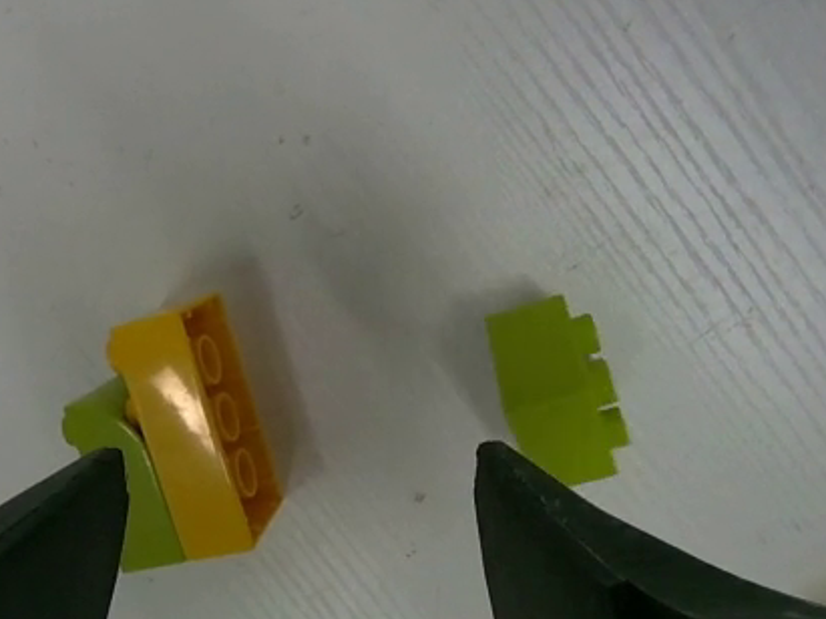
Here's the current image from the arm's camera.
Prompt: What is the lateral distance, with direction, from the gripper tips to the yellow lego at pixel <177, 362>?
Response: left 3.1 cm

Prompt: Along the tool's pointing axis, how far past the tip is the yellow lego at pixel <177, 362>?
Response: around 4.2 cm

Prompt: Left or right of the claw is the green lego at pixel <553, 378>?
Response: right

Prompt: If the gripper moves 2 cm in the direction it points, is it still short of the green lego at pixel <553, 378>, or not? Write 1 for yes and 0 for no.
Response: 1

